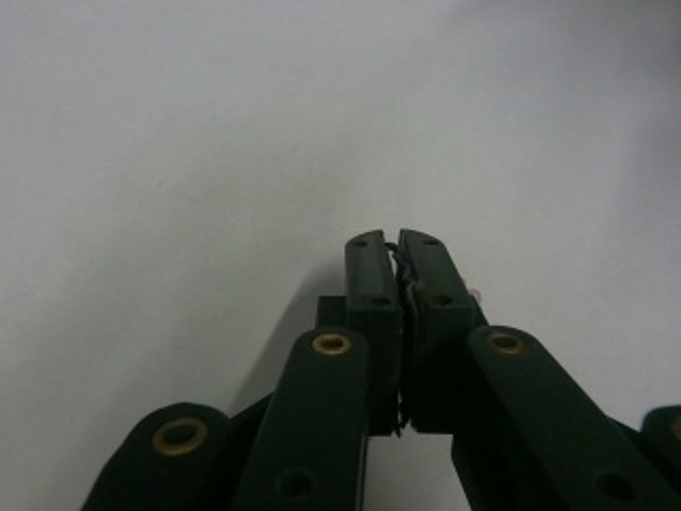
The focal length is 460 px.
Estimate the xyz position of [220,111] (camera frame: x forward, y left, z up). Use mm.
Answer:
(136, 35, 42)

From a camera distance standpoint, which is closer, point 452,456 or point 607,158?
point 452,456

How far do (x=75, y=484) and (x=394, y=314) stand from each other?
7.4cm

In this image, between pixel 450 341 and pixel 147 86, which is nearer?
pixel 450 341

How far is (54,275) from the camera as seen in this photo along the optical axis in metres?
0.11

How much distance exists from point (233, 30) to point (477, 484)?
0.479 feet

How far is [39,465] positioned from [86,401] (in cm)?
1.4

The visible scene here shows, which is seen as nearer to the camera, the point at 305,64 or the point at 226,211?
the point at 226,211

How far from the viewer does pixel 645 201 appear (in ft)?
0.45

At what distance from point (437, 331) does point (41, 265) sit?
95 millimetres

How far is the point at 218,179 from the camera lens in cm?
12.6

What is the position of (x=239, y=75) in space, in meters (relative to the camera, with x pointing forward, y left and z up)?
(0.142, 0.031, 0.055)

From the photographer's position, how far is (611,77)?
0.521ft

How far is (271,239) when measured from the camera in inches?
4.71

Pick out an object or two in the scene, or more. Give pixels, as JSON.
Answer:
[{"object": "bracelet", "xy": [407, 279]}]

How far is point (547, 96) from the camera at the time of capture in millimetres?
151

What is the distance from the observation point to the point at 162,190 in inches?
4.83

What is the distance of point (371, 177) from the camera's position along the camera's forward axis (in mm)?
131
